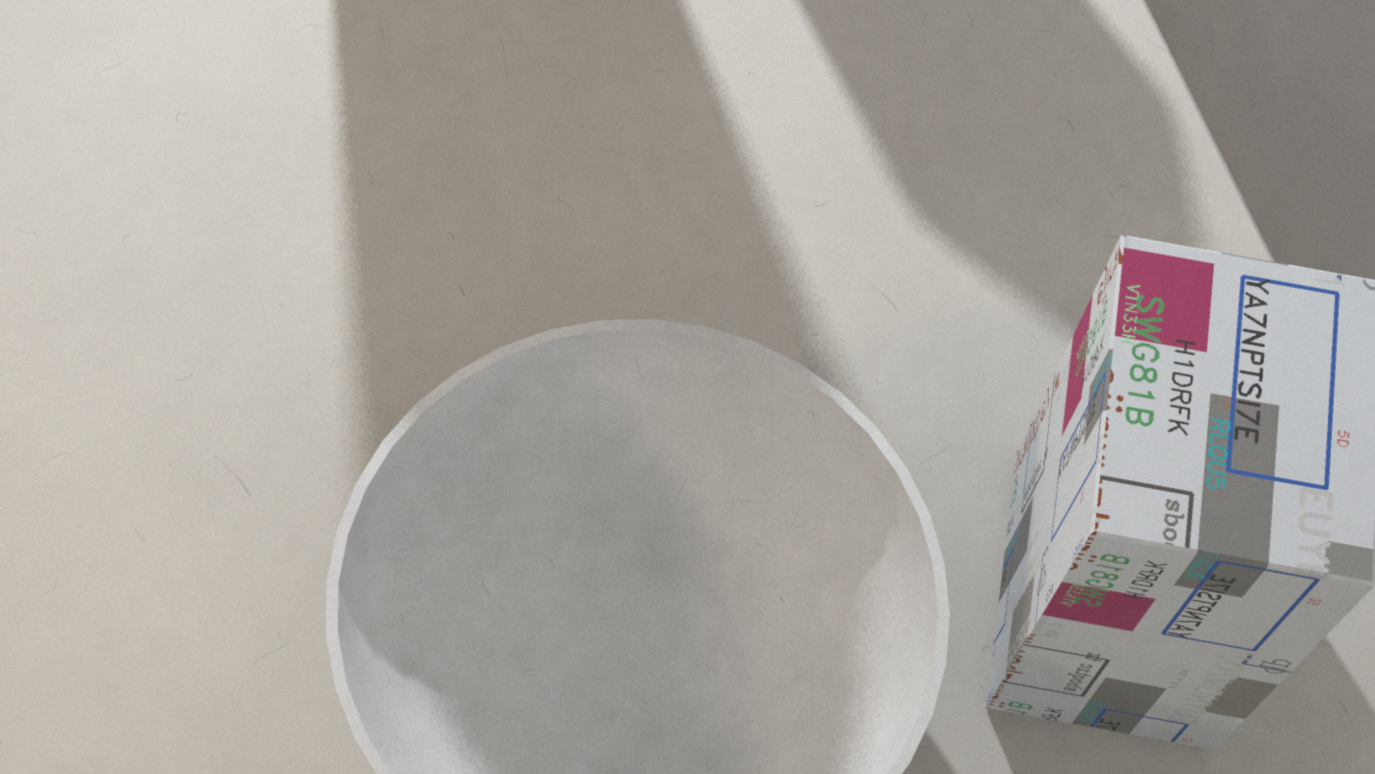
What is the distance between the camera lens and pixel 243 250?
67.9 centimetres

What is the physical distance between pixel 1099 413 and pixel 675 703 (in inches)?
6.30

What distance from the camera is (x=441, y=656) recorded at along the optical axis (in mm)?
615

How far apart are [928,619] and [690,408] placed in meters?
0.093

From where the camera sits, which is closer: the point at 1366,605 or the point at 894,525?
the point at 894,525

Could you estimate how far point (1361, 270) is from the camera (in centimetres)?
123.7

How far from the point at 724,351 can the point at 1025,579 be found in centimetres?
10.0

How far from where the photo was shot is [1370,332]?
21.06 inches

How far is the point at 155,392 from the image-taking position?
65.8 centimetres

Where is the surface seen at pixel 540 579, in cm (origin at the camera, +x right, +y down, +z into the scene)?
(-4.1, 5.4, 63.5)

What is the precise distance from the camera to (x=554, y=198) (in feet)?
2.271

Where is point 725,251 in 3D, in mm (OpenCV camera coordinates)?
(11, -41, 688)

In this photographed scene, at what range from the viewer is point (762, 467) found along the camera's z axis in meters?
0.632

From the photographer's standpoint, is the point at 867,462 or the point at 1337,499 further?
the point at 867,462

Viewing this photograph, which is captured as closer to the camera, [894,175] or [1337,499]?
[1337,499]

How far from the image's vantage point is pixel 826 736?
23.88 inches

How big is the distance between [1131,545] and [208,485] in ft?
0.894

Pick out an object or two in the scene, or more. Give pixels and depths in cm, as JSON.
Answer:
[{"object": "box", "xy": [1189, 495], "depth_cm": 51.5}]
